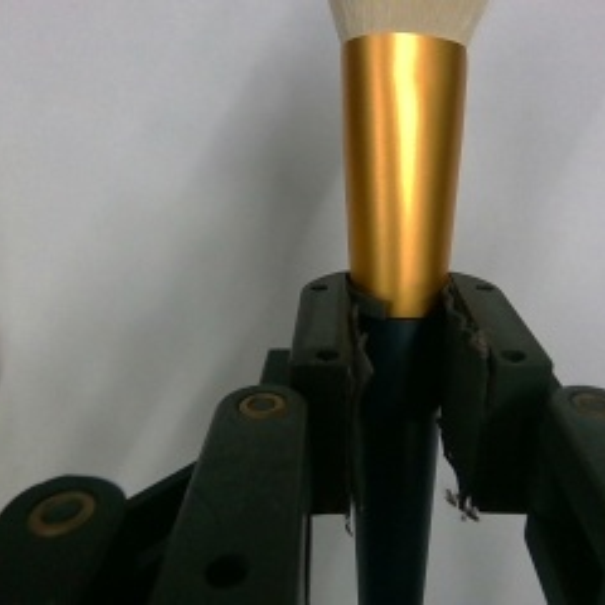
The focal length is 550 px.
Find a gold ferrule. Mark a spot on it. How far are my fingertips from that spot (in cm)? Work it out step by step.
Where the fingertips would meet: at (392, 339), depth ≈ 11.4 cm
Gold ferrule: at (402, 69), depth ≈ 7.5 cm
Forward = object depth - fingertip depth = 7.5 - 11.4 = -3.9 cm
Right of the fingertips ≈ -0.2 cm
Down from the fingertips ≈ -4.0 cm
Distance = √(forward² + right² + down²) = √((-3.9)² + (-0.2)² + (-4.0)²) = 5.6 cm
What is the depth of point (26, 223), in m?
0.17
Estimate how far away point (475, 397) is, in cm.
7.8
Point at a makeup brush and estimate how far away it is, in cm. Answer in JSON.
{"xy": [407, 36], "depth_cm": 7.4}
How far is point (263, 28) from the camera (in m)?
0.17
